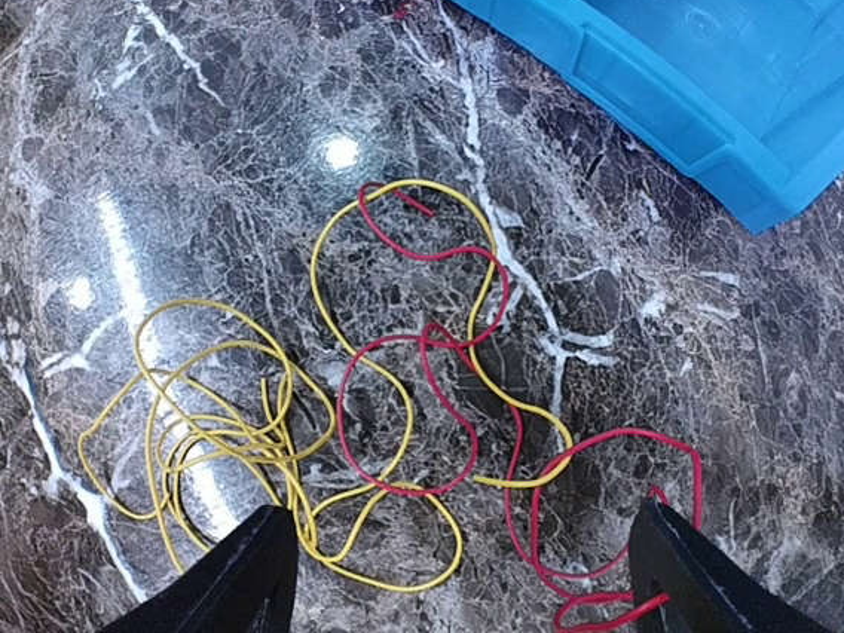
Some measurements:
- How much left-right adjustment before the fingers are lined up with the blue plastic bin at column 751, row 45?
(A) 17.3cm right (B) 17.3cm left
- A
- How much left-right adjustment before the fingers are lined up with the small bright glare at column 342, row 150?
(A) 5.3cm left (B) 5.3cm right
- A
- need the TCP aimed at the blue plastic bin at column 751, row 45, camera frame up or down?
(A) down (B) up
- B
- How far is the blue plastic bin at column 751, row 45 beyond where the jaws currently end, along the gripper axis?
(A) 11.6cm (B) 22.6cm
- B
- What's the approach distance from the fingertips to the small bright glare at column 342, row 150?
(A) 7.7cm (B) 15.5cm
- B
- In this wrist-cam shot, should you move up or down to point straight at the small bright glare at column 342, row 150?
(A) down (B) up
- B
